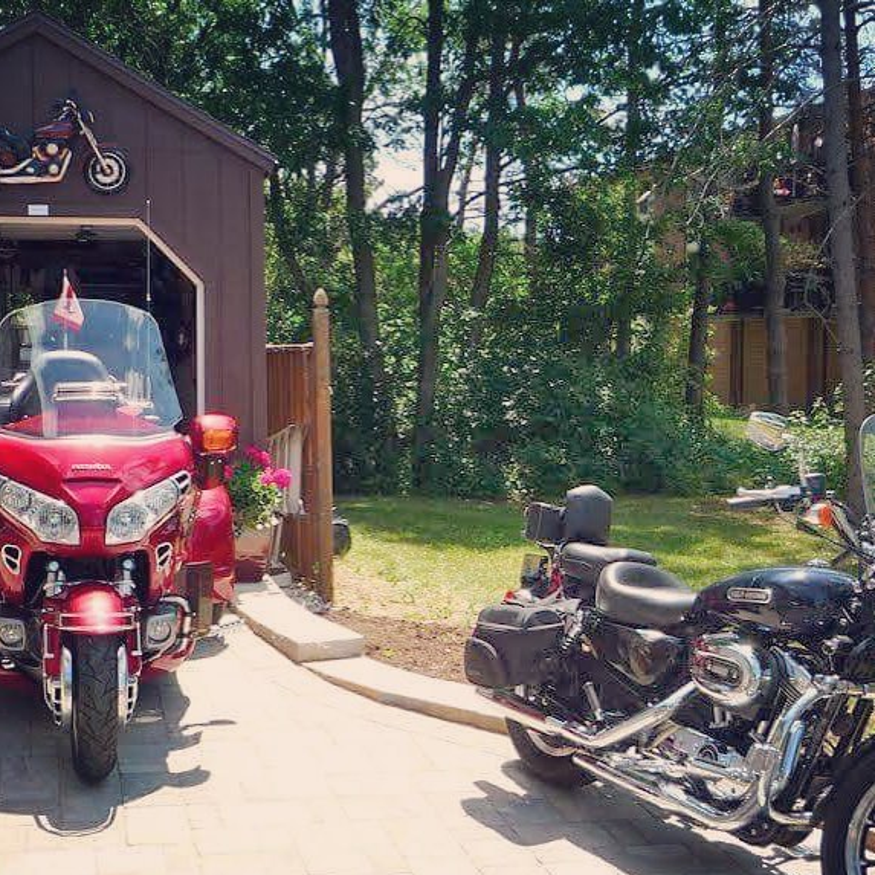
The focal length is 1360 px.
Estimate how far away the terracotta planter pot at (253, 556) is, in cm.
879.7
